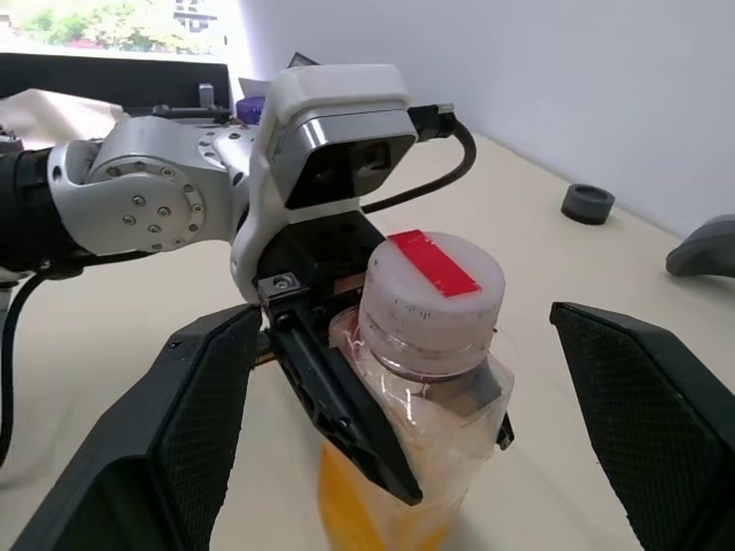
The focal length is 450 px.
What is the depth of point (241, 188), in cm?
21.0
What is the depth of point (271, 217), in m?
0.168
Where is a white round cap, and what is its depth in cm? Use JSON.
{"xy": [427, 333], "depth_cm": 11.1}
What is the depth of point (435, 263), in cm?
12.2
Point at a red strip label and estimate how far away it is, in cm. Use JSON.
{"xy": [453, 281], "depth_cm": 11.6}
